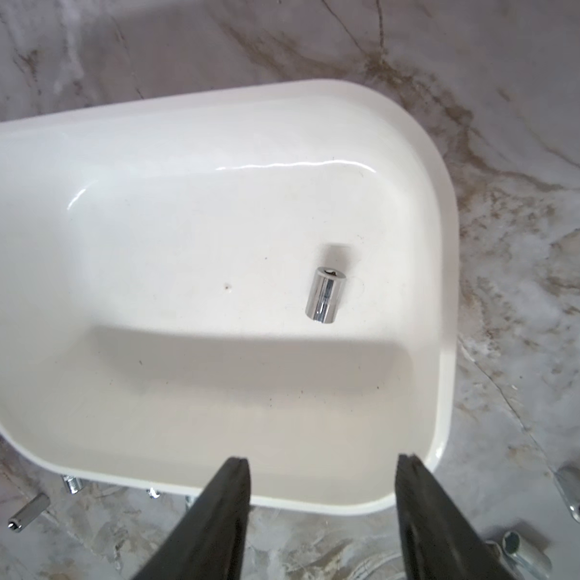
my fingertips and the small shiny socket at x=329, y=279, less than 6.3 cm apart? Return a boolean. Answer: False
